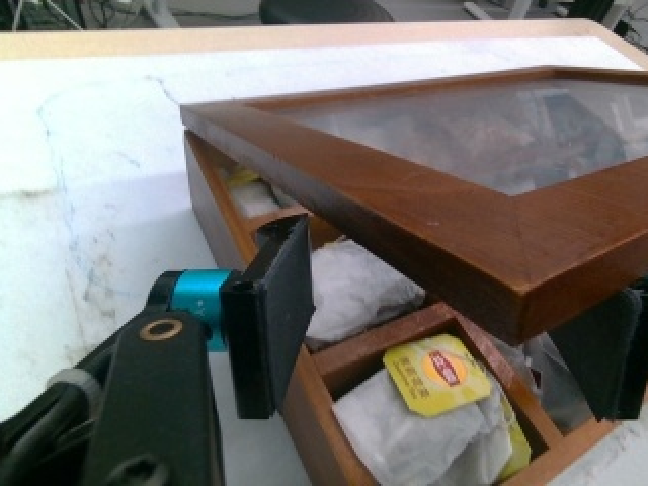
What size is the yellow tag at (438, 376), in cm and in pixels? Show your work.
Real size ≈ 2.5 cm
Opposite edges: (421, 341), (454, 408)
Size in the image = √((454 - 421)² + (408 - 341)²) = 75 px
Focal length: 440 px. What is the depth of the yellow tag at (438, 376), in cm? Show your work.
Distance from the camera = focal length × real size / size in the image = 440 × 2.5 / 75 = 14.7 cm
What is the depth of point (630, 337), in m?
0.073
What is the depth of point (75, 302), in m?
0.190
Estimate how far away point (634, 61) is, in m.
0.571
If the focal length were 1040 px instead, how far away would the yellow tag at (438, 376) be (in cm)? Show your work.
Distance from the camera = focal length × real size / size in the image = 1040 × 2.5 / 75 = 34.7 cm
